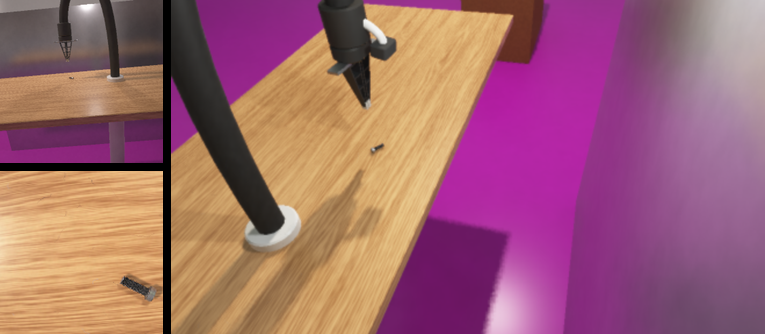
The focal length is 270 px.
Tell me the distance between the spot at (84,215) and the bolt at (139,288). Measure in centimetres. Number only.
7.5
Where along the depth axis is the bolt at (139,288), counting from the camera? Measure in centimetres. Number only.
21.6
camera to the spot at (86,245) distance pls
Measure in centimetres. Number only.
22.7
